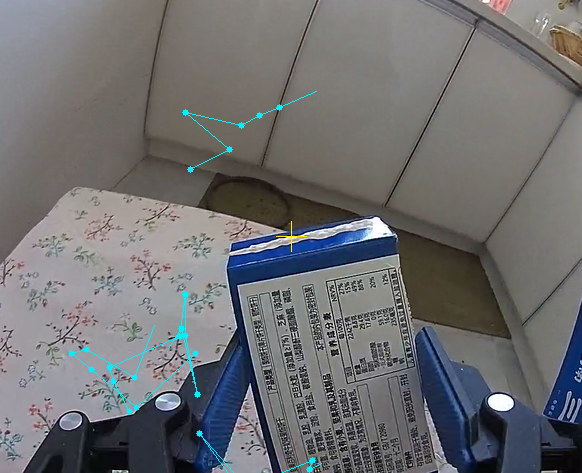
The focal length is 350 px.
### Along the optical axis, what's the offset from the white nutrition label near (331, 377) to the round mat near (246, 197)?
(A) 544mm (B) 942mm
B

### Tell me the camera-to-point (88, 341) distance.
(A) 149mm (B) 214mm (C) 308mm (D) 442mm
C

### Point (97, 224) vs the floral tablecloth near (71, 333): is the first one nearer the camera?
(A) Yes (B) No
B

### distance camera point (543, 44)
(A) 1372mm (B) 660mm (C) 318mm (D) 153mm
B

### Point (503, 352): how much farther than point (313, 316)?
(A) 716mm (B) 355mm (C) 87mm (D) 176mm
A

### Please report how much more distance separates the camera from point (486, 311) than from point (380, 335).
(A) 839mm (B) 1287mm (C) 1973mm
A

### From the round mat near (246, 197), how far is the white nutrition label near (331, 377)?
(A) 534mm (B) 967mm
B

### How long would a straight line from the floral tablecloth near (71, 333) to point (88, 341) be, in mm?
23mm

